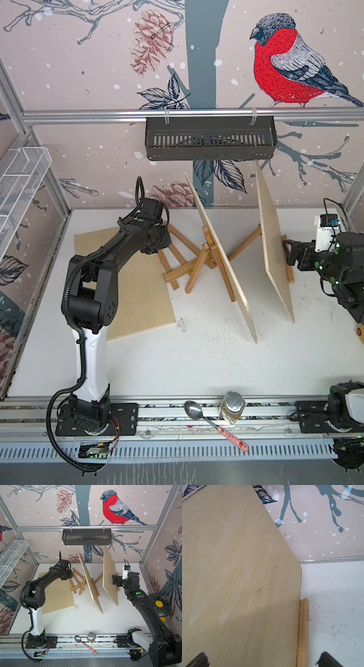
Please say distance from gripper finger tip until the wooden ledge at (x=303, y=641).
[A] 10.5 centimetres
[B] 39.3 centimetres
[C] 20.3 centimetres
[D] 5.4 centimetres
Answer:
C
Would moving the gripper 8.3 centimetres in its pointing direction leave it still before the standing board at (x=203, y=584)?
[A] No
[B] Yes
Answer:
A
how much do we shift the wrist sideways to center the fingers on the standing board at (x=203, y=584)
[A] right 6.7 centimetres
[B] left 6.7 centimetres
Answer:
B
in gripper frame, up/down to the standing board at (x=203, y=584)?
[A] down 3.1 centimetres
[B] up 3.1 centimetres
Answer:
B
